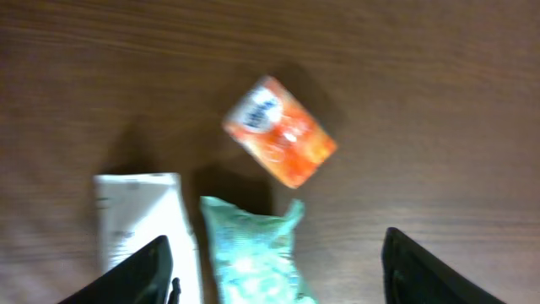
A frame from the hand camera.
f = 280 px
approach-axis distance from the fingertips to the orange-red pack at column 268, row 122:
12.4 centimeters
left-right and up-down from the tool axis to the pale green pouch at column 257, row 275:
0.9 centimeters left, then 10.4 centimeters down
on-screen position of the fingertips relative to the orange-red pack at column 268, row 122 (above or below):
below
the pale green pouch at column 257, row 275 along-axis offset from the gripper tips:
7.5 centimeters
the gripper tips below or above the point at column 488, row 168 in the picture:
below
